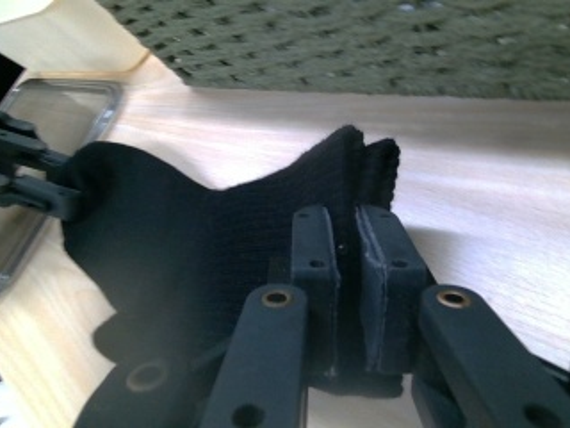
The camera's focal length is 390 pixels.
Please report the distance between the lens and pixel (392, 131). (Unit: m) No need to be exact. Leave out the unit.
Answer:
0.17
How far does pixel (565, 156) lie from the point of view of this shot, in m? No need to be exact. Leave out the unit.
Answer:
0.12
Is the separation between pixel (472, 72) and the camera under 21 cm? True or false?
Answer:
true
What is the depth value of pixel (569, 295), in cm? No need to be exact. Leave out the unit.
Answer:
11
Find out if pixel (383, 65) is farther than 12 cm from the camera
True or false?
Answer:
true
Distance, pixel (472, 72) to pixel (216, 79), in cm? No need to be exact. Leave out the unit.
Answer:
16
